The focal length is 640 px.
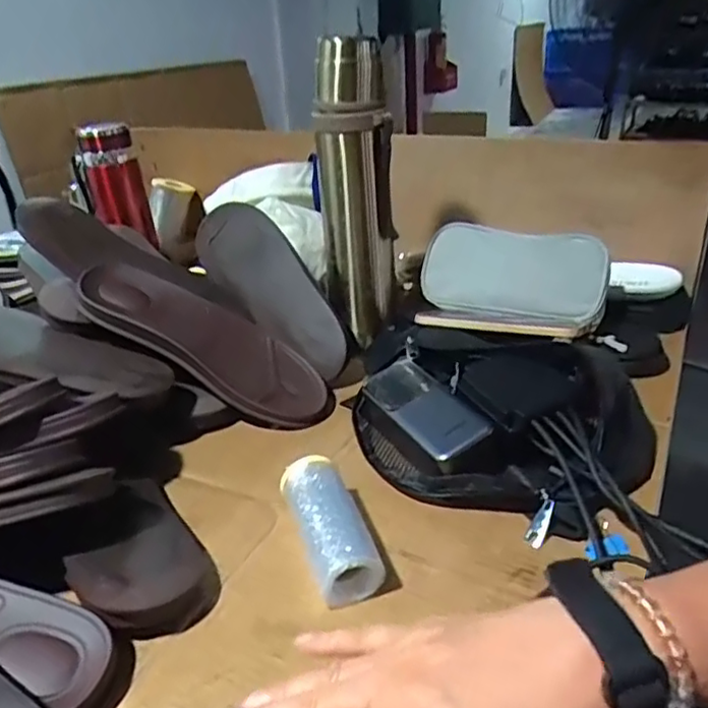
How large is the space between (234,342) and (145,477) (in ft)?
0.544

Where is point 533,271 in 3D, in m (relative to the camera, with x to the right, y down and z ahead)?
(0.201, -0.093, 0.724)

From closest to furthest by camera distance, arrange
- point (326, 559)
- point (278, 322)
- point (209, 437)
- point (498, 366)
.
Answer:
point (326, 559)
point (498, 366)
point (209, 437)
point (278, 322)

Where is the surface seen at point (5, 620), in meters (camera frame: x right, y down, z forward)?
(-0.208, 0.159, 0.386)

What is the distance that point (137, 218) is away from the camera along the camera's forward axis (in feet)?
3.014

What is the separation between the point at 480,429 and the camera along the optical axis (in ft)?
1.613

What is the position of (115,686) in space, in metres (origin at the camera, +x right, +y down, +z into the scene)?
(-0.137, 0.191, 0.371)

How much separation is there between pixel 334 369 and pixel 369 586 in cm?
26.9

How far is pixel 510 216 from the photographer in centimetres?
87.3

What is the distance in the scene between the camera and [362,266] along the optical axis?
0.713 meters

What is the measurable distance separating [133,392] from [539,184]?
0.538 meters

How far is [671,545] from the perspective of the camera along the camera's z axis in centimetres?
42.7

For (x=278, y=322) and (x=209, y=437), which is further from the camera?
(x=278, y=322)

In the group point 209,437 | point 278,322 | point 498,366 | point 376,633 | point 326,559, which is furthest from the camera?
point 278,322

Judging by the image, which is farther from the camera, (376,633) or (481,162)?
(481,162)

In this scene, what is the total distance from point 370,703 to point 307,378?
39.8 cm

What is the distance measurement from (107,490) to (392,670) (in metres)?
0.241

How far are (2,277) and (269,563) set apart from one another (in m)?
0.629

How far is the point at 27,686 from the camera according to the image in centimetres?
36.1

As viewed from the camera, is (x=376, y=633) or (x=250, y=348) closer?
(x=376, y=633)

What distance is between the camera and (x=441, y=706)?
0.868 feet

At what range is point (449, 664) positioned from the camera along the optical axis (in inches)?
11.03

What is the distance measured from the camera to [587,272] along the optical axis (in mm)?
689
